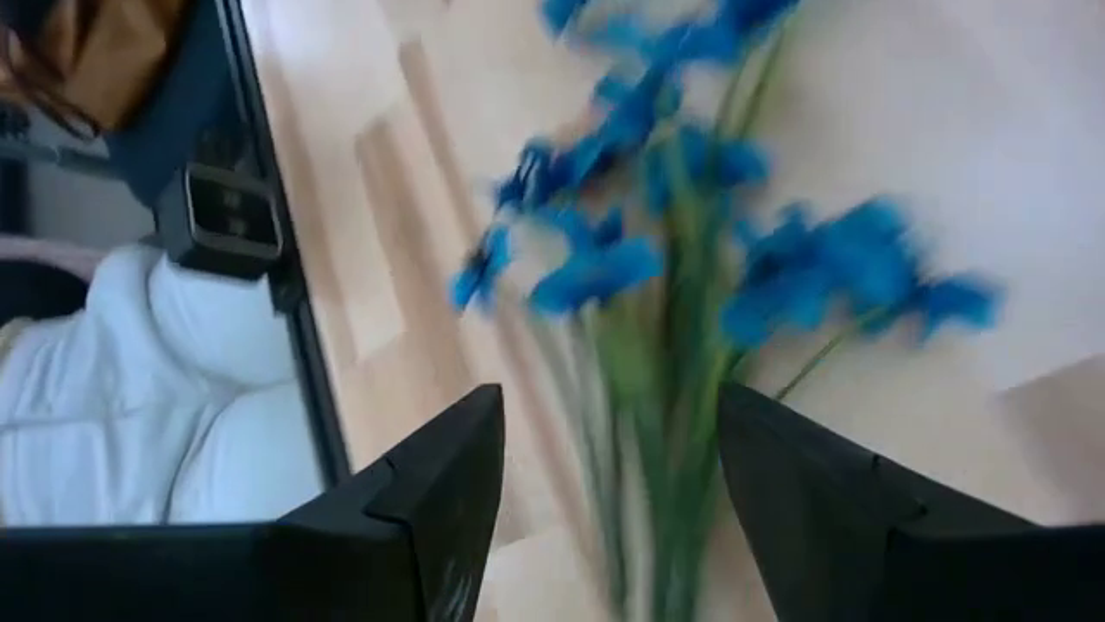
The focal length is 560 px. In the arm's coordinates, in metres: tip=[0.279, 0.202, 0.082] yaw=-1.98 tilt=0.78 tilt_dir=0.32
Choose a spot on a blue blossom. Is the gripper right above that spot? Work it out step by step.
Blue blossom: pixel (489, 260)
Going straight down, the gripper lands at: (738, 414)
Gap right in the picture ≈ -0.097 m
Gap up in the picture ≈ 0.064 m
Picture right, in the arm's axes = (cos(yaw), sin(yaw)) = (cos(-1.98), sin(-1.98)) = (-0.398, -0.917)
Picture up, in the arm's axes = (-sin(yaw), cos(yaw)) = (0.917, -0.398)
Move = gap right × picture right + gap up × picture up = -0.097 × (-0.398, -0.917) + 0.064 × (0.917, -0.398) = (0.097, 0.063) m
New position = tip + move = (0.279, 0.202) + (0.097, 0.063) = (0.376, 0.265) m
Distance to move = √(0.097² + 0.063²) = 0.116 m
Lined up (within 0.02 m)? 0.116 ≥ 0.02, so no
